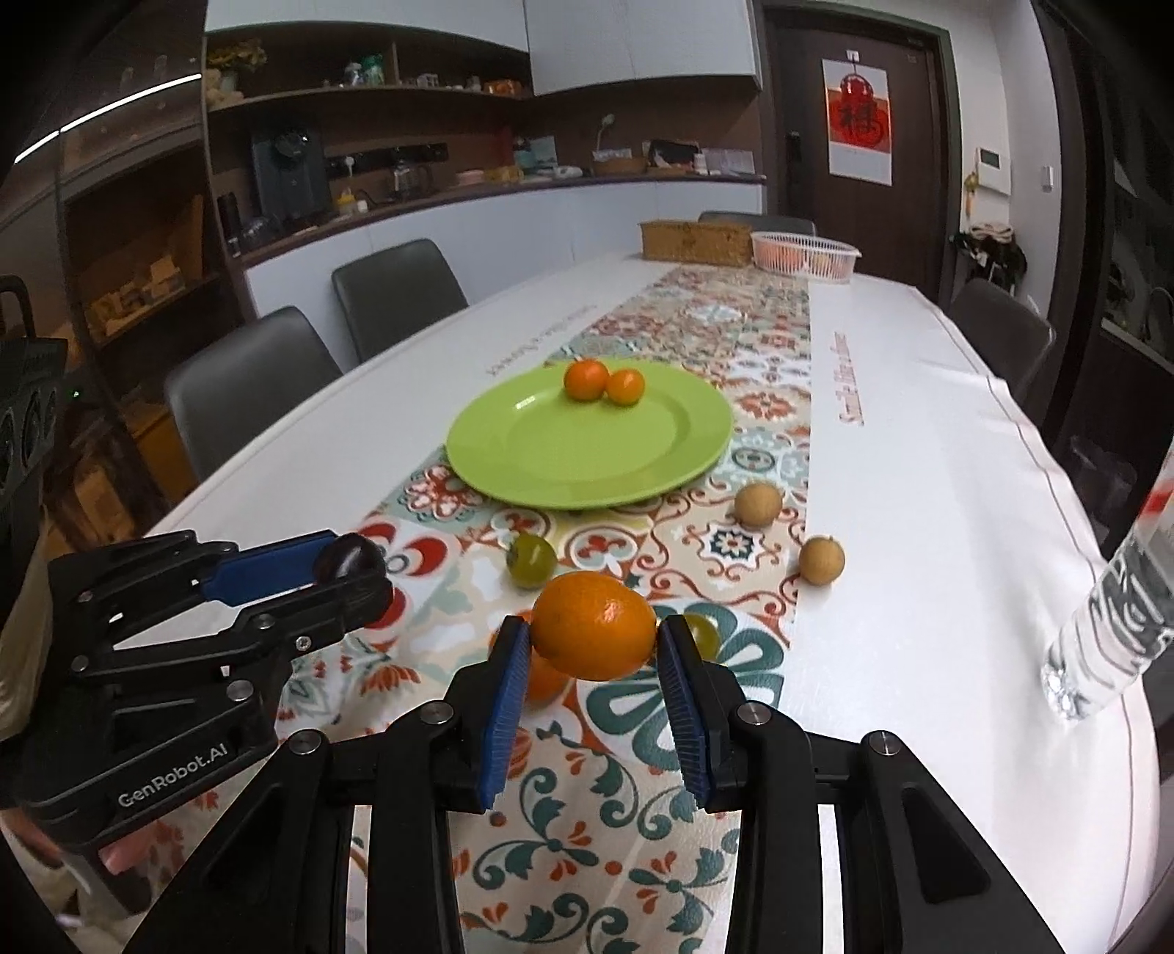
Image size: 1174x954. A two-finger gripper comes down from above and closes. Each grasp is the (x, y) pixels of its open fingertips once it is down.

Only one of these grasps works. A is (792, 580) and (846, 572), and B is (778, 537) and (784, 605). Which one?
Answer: A

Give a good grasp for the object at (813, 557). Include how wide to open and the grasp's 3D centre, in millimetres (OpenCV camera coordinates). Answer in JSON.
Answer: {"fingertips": [[779, 556], [856, 585]], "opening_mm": 48, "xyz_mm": [122, 36, 225]}

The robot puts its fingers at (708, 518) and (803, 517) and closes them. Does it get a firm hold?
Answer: Yes

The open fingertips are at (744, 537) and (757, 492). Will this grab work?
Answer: Yes

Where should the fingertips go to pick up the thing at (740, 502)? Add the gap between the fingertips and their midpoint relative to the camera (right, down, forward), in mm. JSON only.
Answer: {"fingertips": [[716, 491], [798, 536]], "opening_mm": 62, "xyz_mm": [99, 5, 264]}

